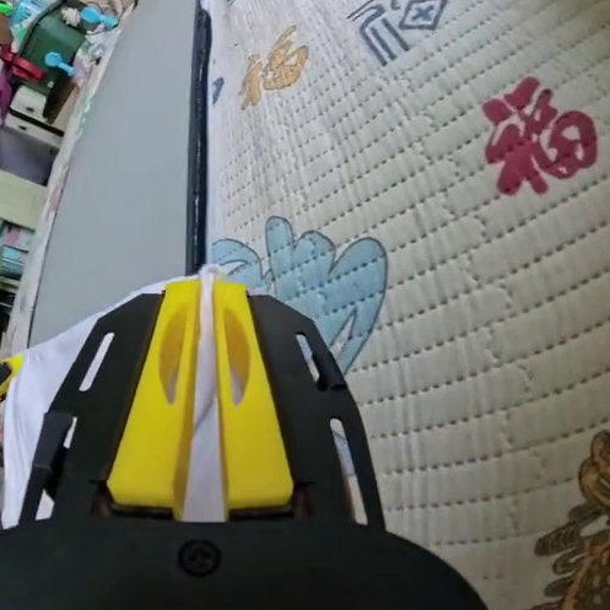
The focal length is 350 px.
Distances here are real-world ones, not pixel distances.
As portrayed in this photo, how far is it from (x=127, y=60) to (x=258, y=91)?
57.1cm

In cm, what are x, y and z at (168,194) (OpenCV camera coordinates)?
(-10.9, -9.2, 26.0)

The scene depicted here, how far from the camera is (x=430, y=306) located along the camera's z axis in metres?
0.142

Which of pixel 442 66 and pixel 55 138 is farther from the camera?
pixel 55 138

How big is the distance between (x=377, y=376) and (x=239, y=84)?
257mm

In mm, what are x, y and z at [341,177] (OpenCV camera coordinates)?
(22, -67, 181)

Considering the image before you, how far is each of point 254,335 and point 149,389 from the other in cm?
3.3

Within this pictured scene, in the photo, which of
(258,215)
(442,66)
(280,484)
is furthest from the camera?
(258,215)

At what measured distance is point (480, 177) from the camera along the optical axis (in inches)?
5.37

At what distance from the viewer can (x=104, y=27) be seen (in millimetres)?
1157

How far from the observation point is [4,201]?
1.957m

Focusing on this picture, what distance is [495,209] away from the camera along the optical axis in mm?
131

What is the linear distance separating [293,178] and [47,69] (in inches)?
91.44

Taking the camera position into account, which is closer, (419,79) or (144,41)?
(419,79)

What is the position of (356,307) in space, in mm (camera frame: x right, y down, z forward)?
(24, 1, 162)

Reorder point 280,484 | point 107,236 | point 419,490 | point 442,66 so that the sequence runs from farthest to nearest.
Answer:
point 107,236 > point 442,66 > point 419,490 > point 280,484

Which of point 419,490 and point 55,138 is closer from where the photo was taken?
point 419,490

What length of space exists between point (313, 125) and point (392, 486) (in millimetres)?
197

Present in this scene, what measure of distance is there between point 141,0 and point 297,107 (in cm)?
120.0

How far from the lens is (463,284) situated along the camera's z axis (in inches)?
5.31

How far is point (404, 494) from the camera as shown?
128 mm

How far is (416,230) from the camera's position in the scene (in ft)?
0.496

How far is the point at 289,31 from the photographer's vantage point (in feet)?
0.771
